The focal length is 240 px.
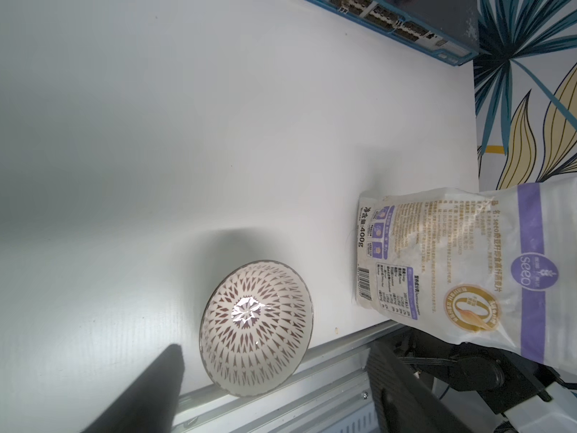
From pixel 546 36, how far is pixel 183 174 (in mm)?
726

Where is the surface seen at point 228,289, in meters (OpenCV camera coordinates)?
(-0.061, 0.068, 0.241)

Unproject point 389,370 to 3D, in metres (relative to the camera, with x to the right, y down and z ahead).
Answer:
(0.032, 0.046, 0.080)

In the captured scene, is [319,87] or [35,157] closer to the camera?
[35,157]

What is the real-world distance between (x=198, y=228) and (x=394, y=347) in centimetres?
34.4

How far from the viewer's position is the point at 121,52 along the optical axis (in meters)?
0.216

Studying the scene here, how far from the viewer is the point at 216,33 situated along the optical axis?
0.263 meters

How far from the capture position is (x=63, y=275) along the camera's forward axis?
7.51 inches

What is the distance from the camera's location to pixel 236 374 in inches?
8.81

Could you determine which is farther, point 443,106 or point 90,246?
point 443,106

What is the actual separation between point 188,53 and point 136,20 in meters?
0.051

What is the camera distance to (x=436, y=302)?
265 millimetres

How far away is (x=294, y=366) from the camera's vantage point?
0.779 ft

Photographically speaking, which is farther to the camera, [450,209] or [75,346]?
[450,209]

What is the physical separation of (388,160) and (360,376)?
0.314 metres

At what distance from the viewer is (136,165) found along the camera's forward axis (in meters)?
0.220

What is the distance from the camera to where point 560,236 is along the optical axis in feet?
0.705

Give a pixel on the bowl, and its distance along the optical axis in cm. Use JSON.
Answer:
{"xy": [256, 329], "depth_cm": 26.2}
